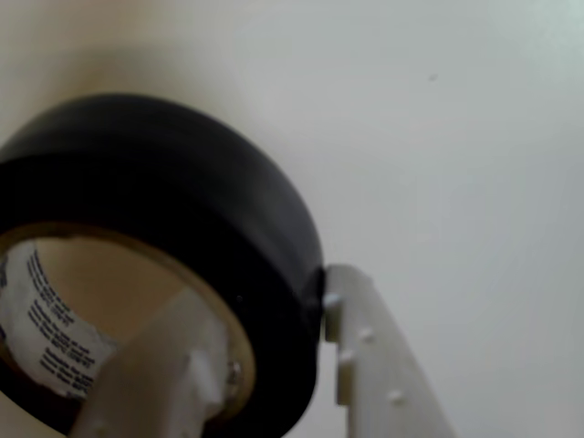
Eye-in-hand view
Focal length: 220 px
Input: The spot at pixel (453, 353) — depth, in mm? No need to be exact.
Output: The spot at pixel (453, 353) sits about 163 mm away.
